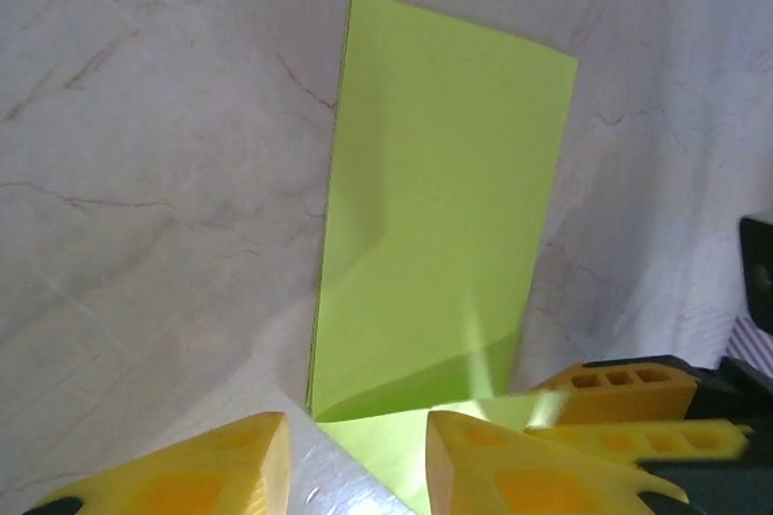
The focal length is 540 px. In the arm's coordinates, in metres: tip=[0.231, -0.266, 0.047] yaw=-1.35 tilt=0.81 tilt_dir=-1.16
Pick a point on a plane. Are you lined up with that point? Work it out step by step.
Plane: at (442, 209)
Where the gripper would land, going straight down: (257, 377)
Error right in the picture ~ 0.059 m
Error up in the picture ~ 0.025 m
Picture right, in the arm's axes = (cos(yaw), sin(yaw)) = (cos(-1.35), sin(-1.35)) = (0.219, -0.976)
Picture up, in the arm's axes = (-sin(yaw), cos(yaw)) = (0.976, 0.219)
Move = error right * picture right + error up * picture up = 0.059 * (0.219, -0.976) + 0.025 * (0.976, 0.219) = (0.037, -0.052) m
Target = tip + move = (0.231, -0.266) + (0.037, -0.052) = (0.268, -0.318) m
Length of the move = sqrt(0.037**2 + (-0.052)**2) = 0.064 m
Lined up (within 0.02 m)? 0.064 >= 0.02, so no
